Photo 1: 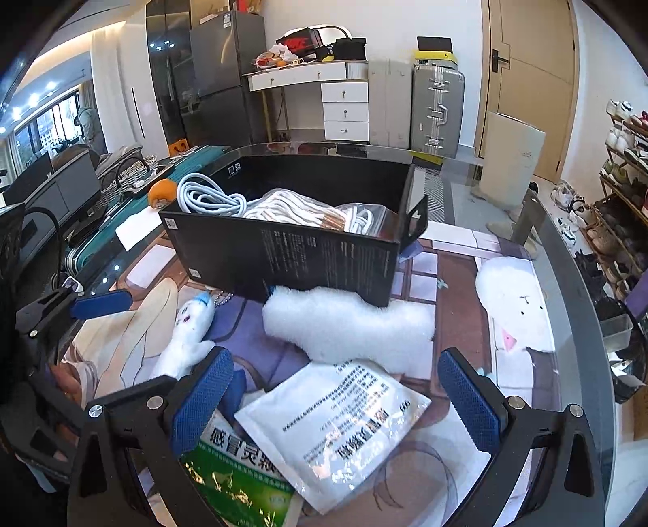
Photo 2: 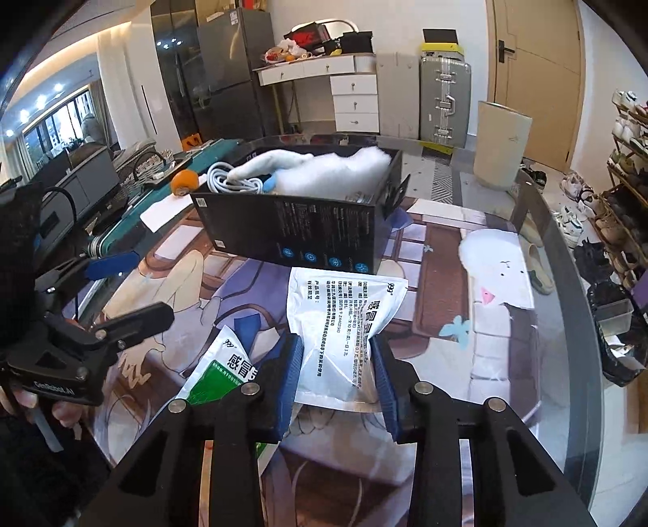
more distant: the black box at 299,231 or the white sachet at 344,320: black box
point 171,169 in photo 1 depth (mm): 518
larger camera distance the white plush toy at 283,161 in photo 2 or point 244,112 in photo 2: point 244,112 in photo 2
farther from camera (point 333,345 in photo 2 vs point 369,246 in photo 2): point 369,246 in photo 2
